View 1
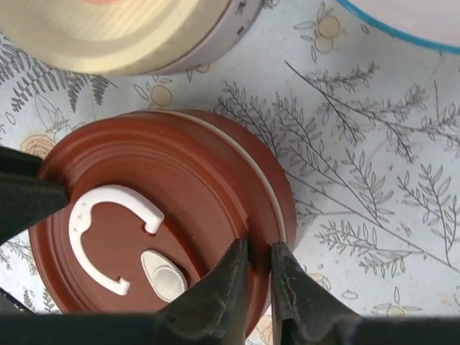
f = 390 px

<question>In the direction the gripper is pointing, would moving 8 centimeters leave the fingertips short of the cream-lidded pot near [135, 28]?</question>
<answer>no</answer>
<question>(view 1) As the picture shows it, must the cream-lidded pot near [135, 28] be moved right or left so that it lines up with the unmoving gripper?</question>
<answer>right</answer>
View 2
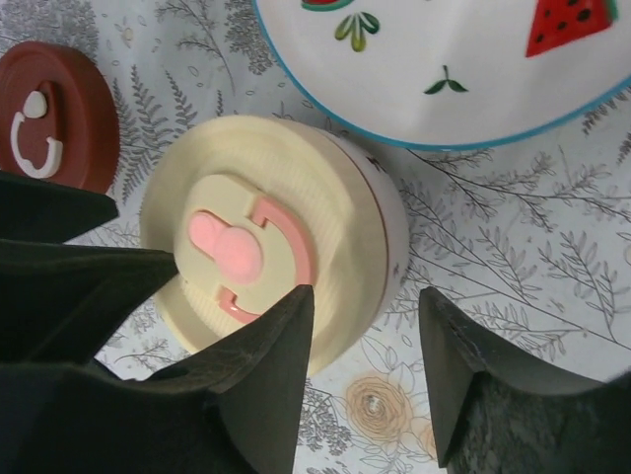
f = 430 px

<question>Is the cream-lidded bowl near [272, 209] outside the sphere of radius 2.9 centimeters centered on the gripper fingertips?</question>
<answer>yes</answer>
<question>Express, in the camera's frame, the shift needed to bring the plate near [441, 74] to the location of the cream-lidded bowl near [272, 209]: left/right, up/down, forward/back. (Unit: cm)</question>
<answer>7.0 centimeters left, 6.2 centimeters down and 2.2 centimeters back</answer>
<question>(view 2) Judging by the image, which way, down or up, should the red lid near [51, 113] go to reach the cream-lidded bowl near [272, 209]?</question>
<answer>down</answer>
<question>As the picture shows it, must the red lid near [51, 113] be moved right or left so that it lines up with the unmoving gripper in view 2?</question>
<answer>right</answer>
